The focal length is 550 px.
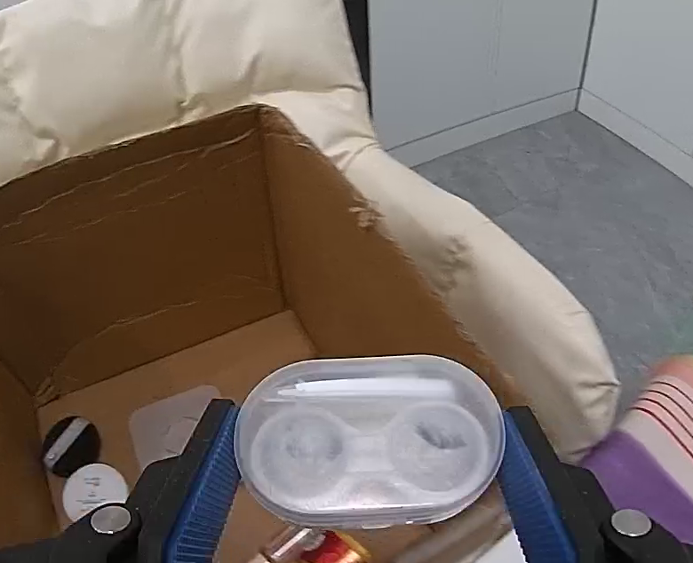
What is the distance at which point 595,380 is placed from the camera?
343 mm

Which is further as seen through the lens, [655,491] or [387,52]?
[387,52]

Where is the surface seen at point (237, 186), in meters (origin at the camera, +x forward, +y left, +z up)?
(0.403, 0.082, 0.072)

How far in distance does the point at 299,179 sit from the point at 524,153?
3.932 ft

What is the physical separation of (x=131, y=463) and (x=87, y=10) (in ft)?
1.36

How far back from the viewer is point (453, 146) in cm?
140.1

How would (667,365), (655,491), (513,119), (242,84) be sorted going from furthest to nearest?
(513,119)
(242,84)
(667,365)
(655,491)

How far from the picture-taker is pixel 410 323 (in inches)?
10.66

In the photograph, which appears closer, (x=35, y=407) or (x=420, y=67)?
(x=35, y=407)

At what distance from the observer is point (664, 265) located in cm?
109.3

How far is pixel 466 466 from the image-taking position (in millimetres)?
107

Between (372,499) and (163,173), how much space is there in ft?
1.04

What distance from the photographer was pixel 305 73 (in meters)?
0.50

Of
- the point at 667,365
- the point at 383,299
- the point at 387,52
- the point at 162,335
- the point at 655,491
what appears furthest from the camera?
the point at 387,52

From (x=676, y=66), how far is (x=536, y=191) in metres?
0.53

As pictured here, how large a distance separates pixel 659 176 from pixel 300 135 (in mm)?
1337

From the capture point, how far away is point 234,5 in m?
0.47

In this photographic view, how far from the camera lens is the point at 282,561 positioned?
1.089 ft

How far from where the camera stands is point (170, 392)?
0.45m

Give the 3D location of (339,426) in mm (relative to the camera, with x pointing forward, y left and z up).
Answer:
(114, 2, -31)

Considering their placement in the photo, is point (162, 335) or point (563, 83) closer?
point (162, 335)

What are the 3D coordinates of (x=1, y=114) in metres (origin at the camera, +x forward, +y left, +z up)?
(0.423, 0.325, 0.154)

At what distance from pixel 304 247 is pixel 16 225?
211 millimetres
